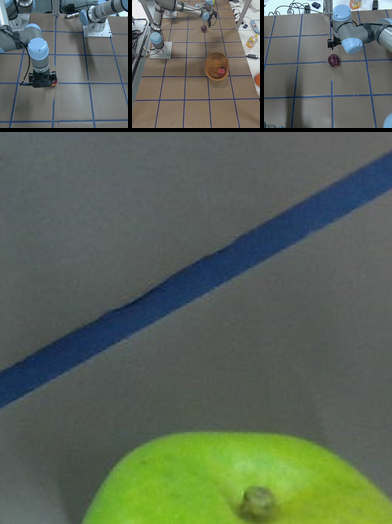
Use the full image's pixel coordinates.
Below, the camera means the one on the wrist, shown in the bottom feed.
(1) Not the pixel distance, the real one: how far is pixel (321, 136) from pixel (211, 164)?
A) 1.3 in B) 0.4 in C) 0.7 in D) 2.4 in
Solution: A
(2) At what distance from the camera does pixel (37, 257) appear?
A) 7.9 in B) 11.5 in C) 16.6 in D) 5.5 in
Solution: A
(3) If I'm looking through this camera, how far away is pixel (164, 305)?
A) 2.6 in B) 8.1 in C) 4.5 in D) 1.4 in
Solution: B
